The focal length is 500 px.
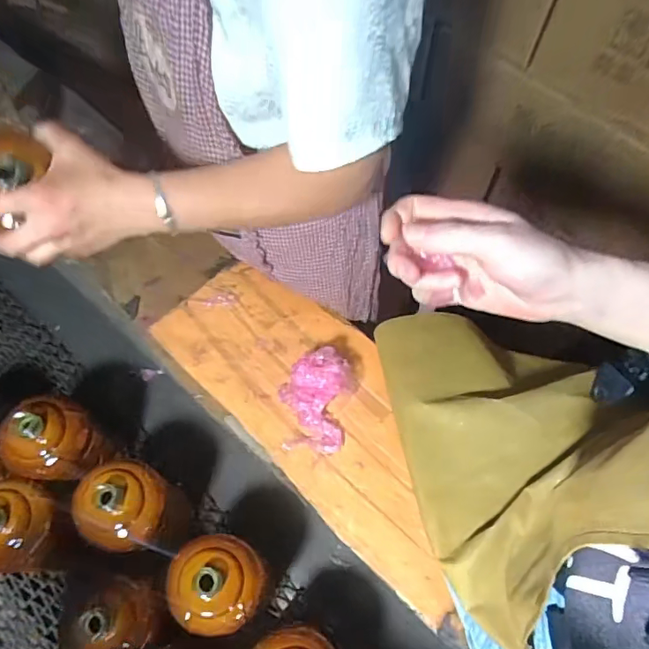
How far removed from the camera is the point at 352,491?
636 millimetres

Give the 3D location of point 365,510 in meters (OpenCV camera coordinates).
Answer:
(0.054, 0.250, 0.626)

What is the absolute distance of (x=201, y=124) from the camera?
1.814 ft

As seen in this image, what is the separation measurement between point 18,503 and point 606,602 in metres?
0.51

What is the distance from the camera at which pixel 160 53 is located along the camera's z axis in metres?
0.53

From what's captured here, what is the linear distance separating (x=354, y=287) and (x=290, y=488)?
309 mm

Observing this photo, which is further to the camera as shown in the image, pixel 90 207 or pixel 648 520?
pixel 90 207

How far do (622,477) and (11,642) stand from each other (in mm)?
681

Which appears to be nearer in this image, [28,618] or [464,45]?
[28,618]

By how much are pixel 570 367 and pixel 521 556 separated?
0.33m

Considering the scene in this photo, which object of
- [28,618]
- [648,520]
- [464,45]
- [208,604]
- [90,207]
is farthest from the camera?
[464,45]

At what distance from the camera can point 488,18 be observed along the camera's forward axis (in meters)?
1.14

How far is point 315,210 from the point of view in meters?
0.49

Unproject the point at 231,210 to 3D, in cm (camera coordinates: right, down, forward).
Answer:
(-8.6, -9.7, 48.4)

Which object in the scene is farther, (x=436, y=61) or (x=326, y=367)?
(x=436, y=61)

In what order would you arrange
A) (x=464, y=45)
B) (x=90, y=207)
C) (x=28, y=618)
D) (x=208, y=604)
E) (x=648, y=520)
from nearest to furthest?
(x=648, y=520) → (x=208, y=604) → (x=90, y=207) → (x=28, y=618) → (x=464, y=45)

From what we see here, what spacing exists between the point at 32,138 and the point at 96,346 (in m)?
0.34

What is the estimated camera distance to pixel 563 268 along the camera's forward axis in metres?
0.33

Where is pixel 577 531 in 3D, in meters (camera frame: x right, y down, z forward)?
(0.139, 0.117, 0.262)

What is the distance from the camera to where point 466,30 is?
1135 mm

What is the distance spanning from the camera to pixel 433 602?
0.57 meters

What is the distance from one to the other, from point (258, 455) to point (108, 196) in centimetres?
36.0

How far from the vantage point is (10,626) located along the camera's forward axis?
0.55m
